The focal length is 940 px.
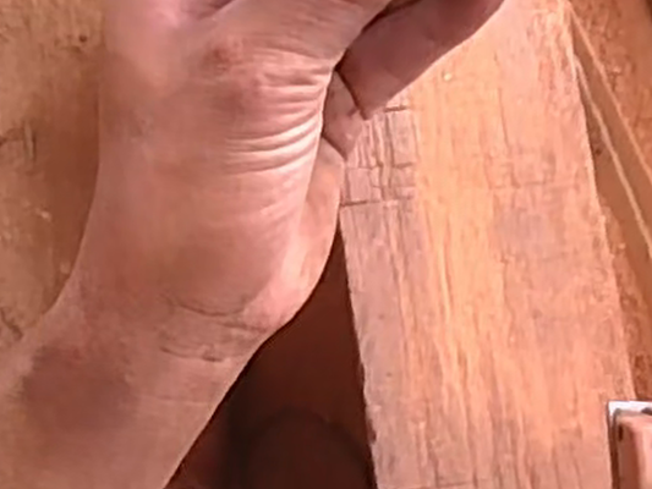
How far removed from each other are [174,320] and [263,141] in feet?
0.169

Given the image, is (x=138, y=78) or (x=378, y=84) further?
(x=378, y=84)

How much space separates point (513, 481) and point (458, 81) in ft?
1.001

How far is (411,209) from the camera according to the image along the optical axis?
72.0 cm

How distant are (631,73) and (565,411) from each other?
0.363 m

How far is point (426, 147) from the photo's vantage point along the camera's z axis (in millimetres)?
729

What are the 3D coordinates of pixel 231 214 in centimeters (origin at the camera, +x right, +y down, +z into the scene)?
(-2.2, -0.7, 21.5)

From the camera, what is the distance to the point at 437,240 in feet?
2.352

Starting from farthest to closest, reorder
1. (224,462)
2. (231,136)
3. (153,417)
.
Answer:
(224,462), (153,417), (231,136)

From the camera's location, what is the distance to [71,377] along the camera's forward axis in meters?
0.235

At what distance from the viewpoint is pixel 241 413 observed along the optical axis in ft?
4.210

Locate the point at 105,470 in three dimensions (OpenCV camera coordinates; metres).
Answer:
(-0.061, 0.063, 0.257)

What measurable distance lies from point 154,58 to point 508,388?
52.9 centimetres

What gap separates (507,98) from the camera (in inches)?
28.87

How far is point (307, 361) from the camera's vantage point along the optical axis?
1315mm

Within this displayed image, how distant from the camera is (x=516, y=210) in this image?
0.724 metres

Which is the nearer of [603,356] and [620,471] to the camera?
[620,471]

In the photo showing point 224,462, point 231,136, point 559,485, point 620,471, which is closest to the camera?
point 231,136

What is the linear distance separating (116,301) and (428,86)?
0.540 m

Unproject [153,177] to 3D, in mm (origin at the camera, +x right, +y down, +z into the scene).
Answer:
(-40, -16, 218)

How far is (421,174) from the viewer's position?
72.5 centimetres

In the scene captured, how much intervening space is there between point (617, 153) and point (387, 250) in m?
0.294

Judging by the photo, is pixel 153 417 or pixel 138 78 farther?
pixel 153 417
